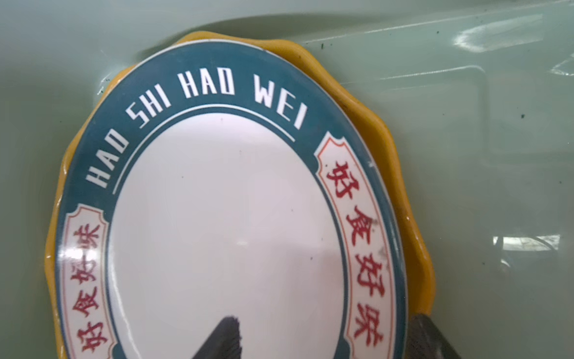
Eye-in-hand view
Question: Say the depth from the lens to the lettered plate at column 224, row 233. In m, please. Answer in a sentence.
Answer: From the viewpoint of this photo, the lettered plate at column 224, row 233 is 0.16 metres away.

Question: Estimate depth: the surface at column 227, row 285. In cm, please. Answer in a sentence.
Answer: The camera sees the surface at column 227, row 285 at a depth of 16 centimetres.

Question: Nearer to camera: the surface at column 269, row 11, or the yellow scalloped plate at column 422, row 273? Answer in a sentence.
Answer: Looking at the surface at column 269, row 11 and the yellow scalloped plate at column 422, row 273, the camera sits closer to the yellow scalloped plate at column 422, row 273.

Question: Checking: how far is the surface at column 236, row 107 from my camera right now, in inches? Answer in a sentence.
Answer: Seen from the camera, the surface at column 236, row 107 lies at a depth of 6 inches.

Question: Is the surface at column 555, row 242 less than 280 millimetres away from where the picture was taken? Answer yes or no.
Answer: yes

